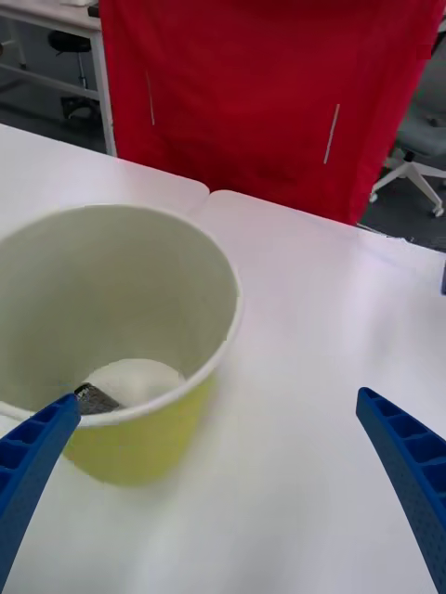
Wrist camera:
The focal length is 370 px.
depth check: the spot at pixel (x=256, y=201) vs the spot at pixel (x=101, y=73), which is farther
the spot at pixel (x=101, y=73)

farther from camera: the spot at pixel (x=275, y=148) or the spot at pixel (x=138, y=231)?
the spot at pixel (x=275, y=148)

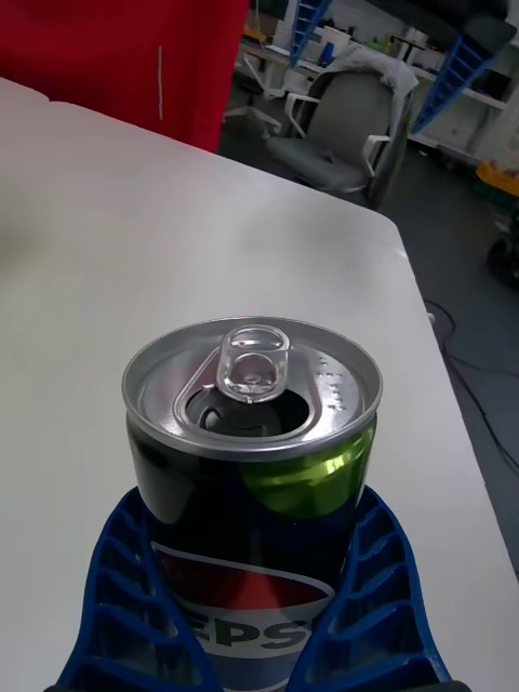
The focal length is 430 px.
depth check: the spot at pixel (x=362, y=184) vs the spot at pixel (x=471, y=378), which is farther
the spot at pixel (x=362, y=184)

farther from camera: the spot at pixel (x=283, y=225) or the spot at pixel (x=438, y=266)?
the spot at pixel (x=438, y=266)

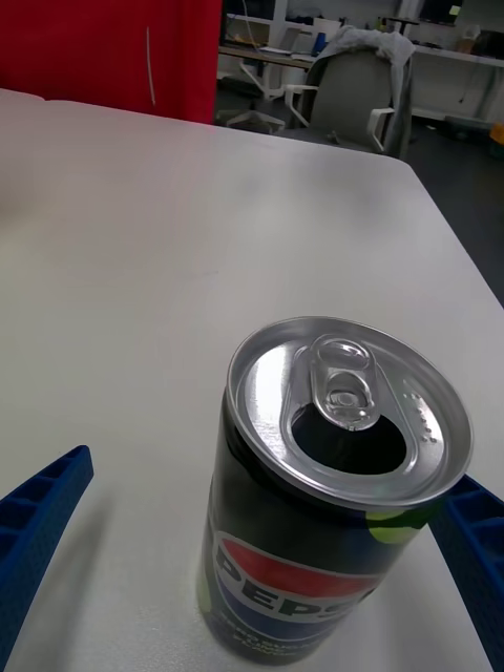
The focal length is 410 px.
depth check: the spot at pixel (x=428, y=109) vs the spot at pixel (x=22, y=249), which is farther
the spot at pixel (x=428, y=109)

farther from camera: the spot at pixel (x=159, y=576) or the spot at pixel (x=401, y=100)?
the spot at pixel (x=401, y=100)

